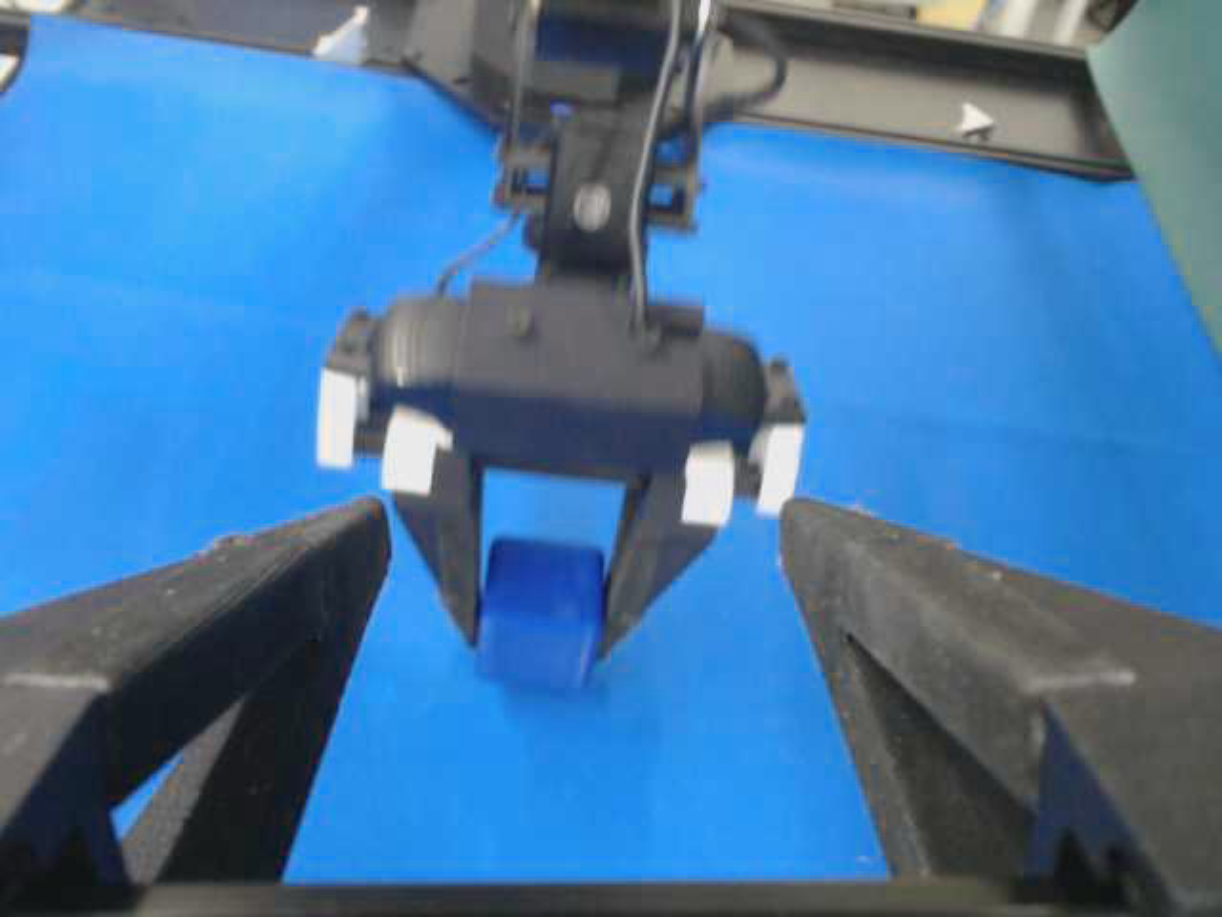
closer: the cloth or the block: The block
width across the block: 3.8 centimeters
